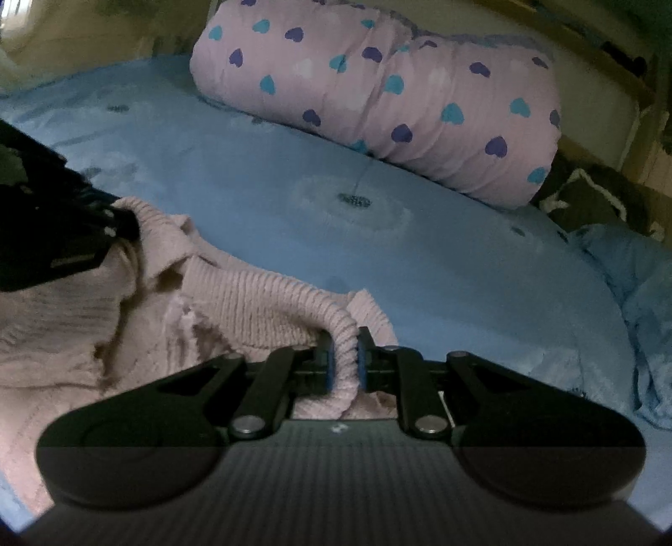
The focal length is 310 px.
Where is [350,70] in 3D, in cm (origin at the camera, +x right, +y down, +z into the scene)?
(1.7, -36.3, 51.6)

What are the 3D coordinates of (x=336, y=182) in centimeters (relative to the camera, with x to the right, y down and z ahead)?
(-0.7, -12.0, 46.7)

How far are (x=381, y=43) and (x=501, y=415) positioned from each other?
653mm

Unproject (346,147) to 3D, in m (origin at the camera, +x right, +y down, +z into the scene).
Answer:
(0.012, -0.236, 0.622)

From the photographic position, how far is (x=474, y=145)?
508mm

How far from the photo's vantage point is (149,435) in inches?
1.79

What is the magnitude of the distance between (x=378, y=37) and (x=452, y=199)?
36.9 centimetres

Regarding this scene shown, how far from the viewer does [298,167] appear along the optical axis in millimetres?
472

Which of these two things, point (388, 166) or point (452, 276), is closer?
point (452, 276)

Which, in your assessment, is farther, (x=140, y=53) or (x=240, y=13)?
(x=140, y=53)

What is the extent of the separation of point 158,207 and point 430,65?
0.52 m

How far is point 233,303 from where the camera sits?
0.493 ft

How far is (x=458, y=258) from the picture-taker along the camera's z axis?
0.37m

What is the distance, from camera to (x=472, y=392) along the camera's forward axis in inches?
2.56

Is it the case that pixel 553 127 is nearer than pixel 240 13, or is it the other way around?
pixel 553 127

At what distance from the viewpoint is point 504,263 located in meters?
0.40

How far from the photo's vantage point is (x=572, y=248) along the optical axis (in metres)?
0.59

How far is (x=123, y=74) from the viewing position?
0.73 metres

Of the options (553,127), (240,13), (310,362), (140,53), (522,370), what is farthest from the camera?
(140,53)

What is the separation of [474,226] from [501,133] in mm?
188

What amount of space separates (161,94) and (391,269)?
823 mm

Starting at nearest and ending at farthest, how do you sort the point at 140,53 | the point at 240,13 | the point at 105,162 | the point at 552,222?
the point at 105,162 → the point at 240,13 → the point at 552,222 → the point at 140,53

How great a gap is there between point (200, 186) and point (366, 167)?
1.074ft
